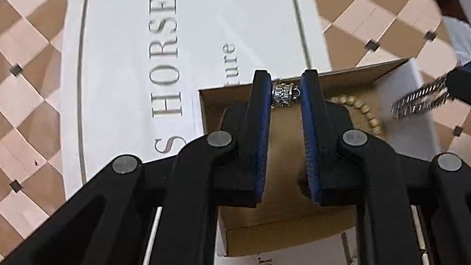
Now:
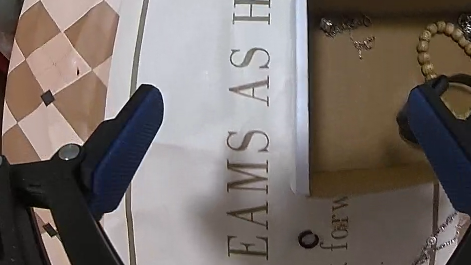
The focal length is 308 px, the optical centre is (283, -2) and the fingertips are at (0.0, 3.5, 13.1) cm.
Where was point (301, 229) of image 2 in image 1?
out of view
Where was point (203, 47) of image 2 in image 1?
[131, 137]
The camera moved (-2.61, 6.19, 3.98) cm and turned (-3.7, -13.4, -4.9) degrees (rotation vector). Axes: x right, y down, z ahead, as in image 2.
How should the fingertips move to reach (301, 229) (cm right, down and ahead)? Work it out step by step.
In image 1: out of view, so can't triangulate
Estimated depth ~ 16.5 cm
Right of the camera ~ 1.2 cm
Down from the camera ~ 15.6 cm
Offset = (right, down, depth) - fingertips = (1.2, 15.6, 16.5) - (0.0, 3.5, 13.1) = (1.2, 12.1, 3.4) cm
If I closed now, would that point be between the fingertips? no
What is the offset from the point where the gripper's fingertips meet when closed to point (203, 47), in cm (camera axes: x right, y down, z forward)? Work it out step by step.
In image 1: (131, 137)
Lens distortion: too large to triangulate
Estimated depth ~ 21.8 cm
Right of the camera ~ -5.9 cm
Down from the camera ~ 3.6 cm
Offset = (right, down, depth) - fingertips = (-5.9, 3.6, 21.8) - (0.0, 3.5, 13.1) = (-5.9, 0.1, 8.7) cm
If I closed now, would that point be between the fingertips? no
